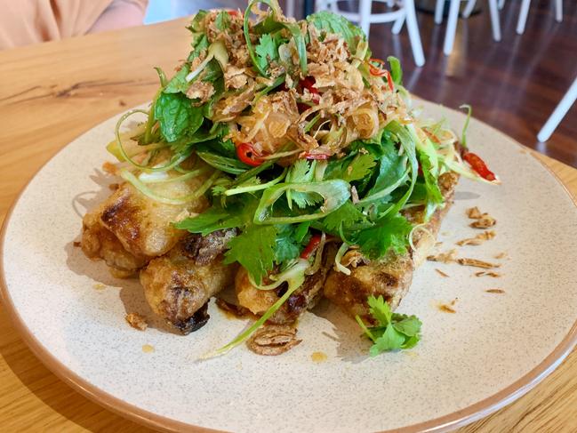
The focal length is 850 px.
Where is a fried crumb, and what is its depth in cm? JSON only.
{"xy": [273, 340], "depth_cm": 35.8}
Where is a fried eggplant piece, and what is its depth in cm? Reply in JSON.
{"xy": [389, 266], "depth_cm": 36.9}
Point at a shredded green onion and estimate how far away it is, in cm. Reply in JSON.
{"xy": [270, 311], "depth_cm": 36.0}
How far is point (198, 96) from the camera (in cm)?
38.2
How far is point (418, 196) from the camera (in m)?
0.41
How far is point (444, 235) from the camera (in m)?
0.43
